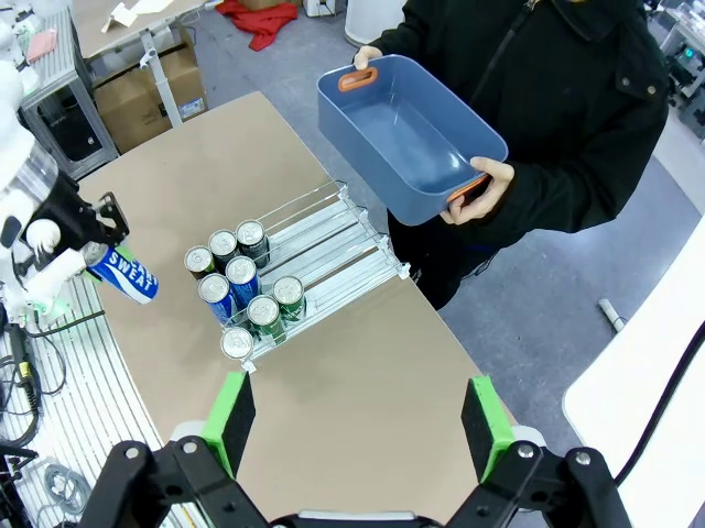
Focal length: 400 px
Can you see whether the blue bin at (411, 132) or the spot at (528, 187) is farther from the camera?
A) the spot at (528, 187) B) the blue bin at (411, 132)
B)
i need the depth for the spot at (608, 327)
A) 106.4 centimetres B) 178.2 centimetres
B)
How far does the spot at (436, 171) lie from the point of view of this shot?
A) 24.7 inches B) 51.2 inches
A)
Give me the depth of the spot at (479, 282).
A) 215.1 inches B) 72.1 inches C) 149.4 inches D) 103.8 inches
B)
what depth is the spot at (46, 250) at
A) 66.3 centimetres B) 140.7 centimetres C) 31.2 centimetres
C)
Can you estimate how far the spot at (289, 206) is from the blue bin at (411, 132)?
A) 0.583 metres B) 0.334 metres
B)
